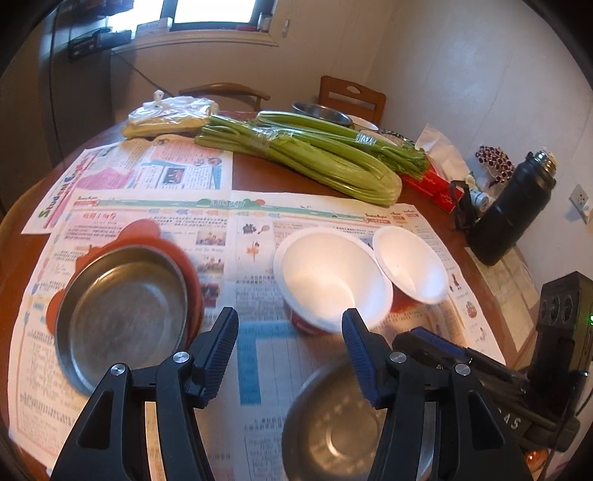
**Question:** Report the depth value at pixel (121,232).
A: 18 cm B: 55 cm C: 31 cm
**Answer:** A

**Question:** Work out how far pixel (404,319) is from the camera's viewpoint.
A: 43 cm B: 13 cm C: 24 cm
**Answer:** C

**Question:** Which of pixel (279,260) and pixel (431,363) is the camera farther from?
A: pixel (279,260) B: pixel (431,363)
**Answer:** A

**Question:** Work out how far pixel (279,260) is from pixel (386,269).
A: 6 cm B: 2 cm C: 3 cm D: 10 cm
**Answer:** D

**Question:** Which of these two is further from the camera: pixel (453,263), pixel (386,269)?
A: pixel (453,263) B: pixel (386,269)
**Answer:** A

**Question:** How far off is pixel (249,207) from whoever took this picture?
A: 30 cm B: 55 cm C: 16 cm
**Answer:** A

